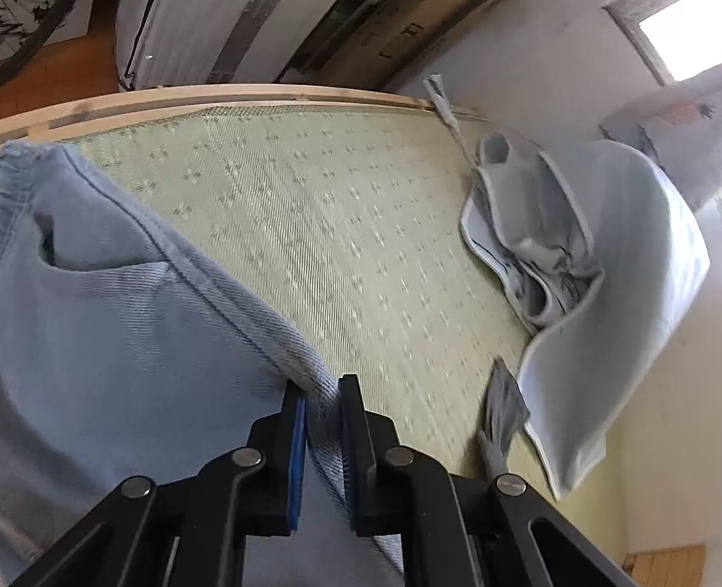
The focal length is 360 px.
[request] Which lies at a shorter distance from the camera: the spot at pixel (394, 358) or the spot at pixel (617, 265)?
[1] the spot at pixel (617, 265) [2] the spot at pixel (394, 358)
[reply] 2
[request] Tell me which of the spot at pixel (179, 117) and the spot at pixel (547, 253) sits nearer to the lens.
[1] the spot at pixel (547, 253) [2] the spot at pixel (179, 117)
[reply] 2
[request] What's the straight distance from the spot at pixel (256, 76) over to the spot at pixel (401, 410)?
[1] 0.707m [2] 1.183m
[reply] 1
[request] Between the spot at pixel (256, 76) and the spot at pixel (295, 155), which is further from where the shot was taken?
[1] the spot at pixel (295, 155) [2] the spot at pixel (256, 76)
[reply] 2
[request] What distance is the spot at pixel (401, 410) from the camera at?
[1] 0.553m [2] 0.361m [3] 0.847m
[reply] 2
[request] What's the 3D distance the spot at pixel (179, 117) to the spot at pixel (547, 253)?
[1] 0.283m [2] 0.600m
[reply] 2
